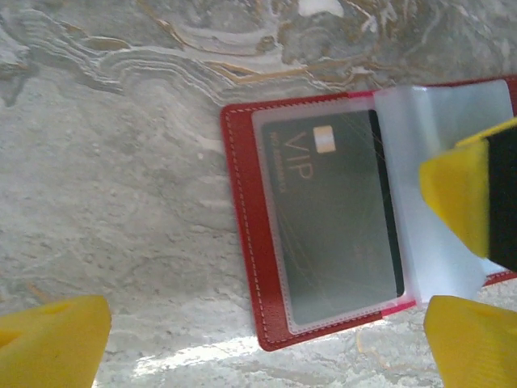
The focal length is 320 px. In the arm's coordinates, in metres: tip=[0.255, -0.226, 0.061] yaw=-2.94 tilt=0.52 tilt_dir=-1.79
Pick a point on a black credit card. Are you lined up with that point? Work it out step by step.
Black credit card: pixel (329, 196)
Where the gripper would land: (244, 280)
Gap right in the picture ≈ 0.036 m
Gap up in the picture ≈ 0.036 m
Picture right, in the arm's axes = (cos(yaw), sin(yaw)) = (cos(-2.94), sin(-2.94)) = (-0.980, -0.200)
Picture up, in the arm's axes = (-sin(yaw), cos(yaw)) = (0.200, -0.980)
Move = gap right · picture right + gap up · picture up = 0.036 · (-0.980, -0.200) + 0.036 · (0.200, -0.980) = (-0.028, -0.042) m
Target = tip + move = (0.255, -0.226) + (-0.028, -0.042) = (0.227, -0.268) m
Length of the move = √((-0.028)² + (-0.042)²) = 0.050 m
Lined up (within 0.02 m)? 0.050 ≥ 0.02, so no
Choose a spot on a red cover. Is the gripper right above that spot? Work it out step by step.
Red cover: pixel (273, 335)
Where the gripper would land: (244, 280)
Gap right in the picture ≈ 0.013 m
Gap up in the picture ≈ -0.023 m
Picture right, in the arm's axes = (cos(yaw), sin(yaw)) = (cos(-2.94), sin(-2.94)) = (-0.980, -0.200)
Picture up, in the arm's axes = (-sin(yaw), cos(yaw)) = (0.200, -0.980)
Move = gap right · picture right + gap up · picture up = 0.013 · (-0.980, -0.200) + (-0.023) · (0.200, -0.980) = (-0.017, 0.020) m
Target = tip + move = (0.255, -0.226) + (-0.017, 0.020) = (0.238, -0.206) m
Length of the move = √((-0.017)² + 0.020²) = 0.026 m
Lined up (within 0.02 m)? 0.026 ≥ 0.02, so no
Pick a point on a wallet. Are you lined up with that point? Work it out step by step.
Wallet: pixel (347, 248)
Where the gripper would land: (244, 280)
Gap right in the picture ≈ 0.045 m
Gap up in the picture ≈ 0.012 m
Picture right, in the arm's axes = (cos(yaw), sin(yaw)) = (cos(-2.94), sin(-2.94)) = (-0.980, -0.200)
Picture up, in the arm's axes = (-sin(yaw), cos(yaw)) = (0.200, -0.980)
Move = gap right · picture right + gap up · picture up = 0.045 · (-0.980, -0.200) + 0.012 · (0.200, -0.980) = (-0.042, -0.021) m
Target = tip + move = (0.255, -0.226) + (-0.042, -0.021) = (0.213, -0.247) m
Length of the move = √((-0.042)² + (-0.021)²) = 0.047 m
Lined up (within 0.02 m)? 0.047 ≥ 0.02, so no
